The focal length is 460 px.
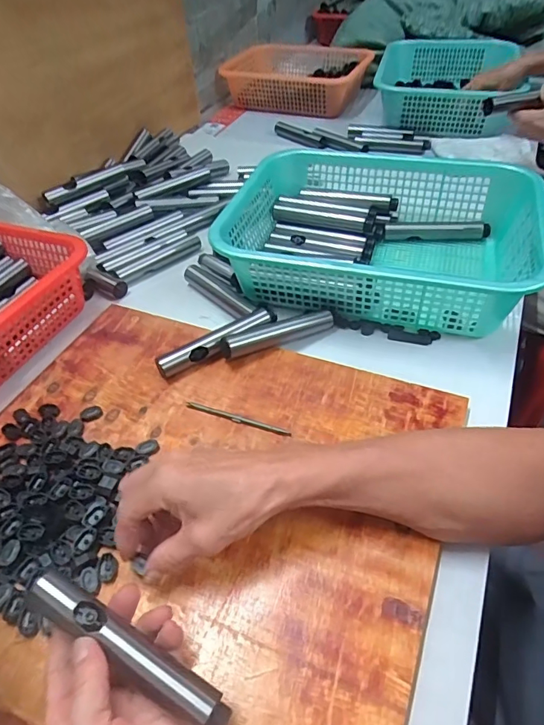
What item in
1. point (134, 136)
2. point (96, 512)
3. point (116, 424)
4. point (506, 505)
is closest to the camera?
point (506, 505)

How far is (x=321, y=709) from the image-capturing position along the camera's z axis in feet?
1.003

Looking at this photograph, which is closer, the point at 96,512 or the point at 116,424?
the point at 96,512

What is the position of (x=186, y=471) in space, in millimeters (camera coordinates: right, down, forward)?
(-63, 80, 340)

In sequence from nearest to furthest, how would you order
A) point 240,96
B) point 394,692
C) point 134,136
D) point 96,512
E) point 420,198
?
1. point 394,692
2. point 96,512
3. point 420,198
4. point 134,136
5. point 240,96

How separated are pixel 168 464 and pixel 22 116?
2.079 ft

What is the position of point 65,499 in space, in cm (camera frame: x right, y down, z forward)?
(-18.4, 12.2, 41.2)

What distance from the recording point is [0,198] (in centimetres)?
63.0

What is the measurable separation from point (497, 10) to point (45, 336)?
54.10 inches

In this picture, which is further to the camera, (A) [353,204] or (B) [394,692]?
(A) [353,204]

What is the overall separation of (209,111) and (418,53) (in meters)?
0.548

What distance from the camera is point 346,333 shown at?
57.5cm

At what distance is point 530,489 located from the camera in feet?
1.128

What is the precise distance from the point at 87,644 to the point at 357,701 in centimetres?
18.0

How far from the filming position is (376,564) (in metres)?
0.369

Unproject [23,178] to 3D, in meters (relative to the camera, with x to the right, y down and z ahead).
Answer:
(-0.375, -0.278, 0.699)

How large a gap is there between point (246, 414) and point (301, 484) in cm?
14.5

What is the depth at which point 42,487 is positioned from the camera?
0.420 m

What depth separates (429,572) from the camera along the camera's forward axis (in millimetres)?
360

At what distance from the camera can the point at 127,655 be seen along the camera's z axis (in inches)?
11.57

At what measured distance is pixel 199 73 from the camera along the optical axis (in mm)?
1074

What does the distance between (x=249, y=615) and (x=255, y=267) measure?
37.4 cm

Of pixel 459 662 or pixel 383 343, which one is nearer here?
pixel 459 662
